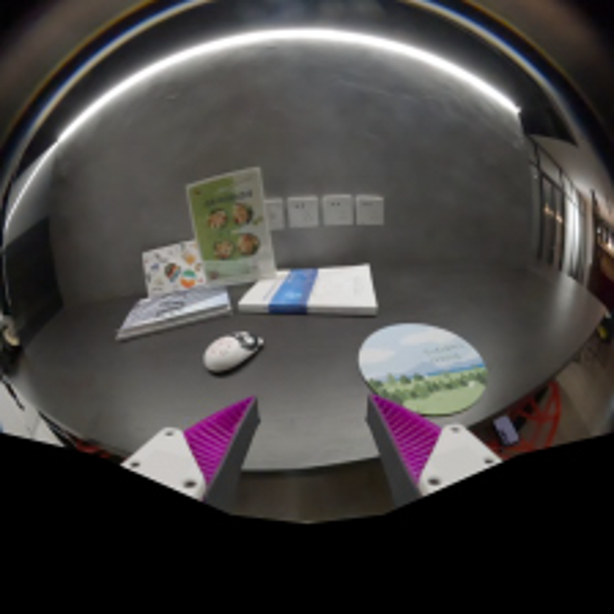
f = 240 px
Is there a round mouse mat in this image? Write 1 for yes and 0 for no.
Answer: 1
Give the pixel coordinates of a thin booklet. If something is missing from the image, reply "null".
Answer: (x=171, y=311)
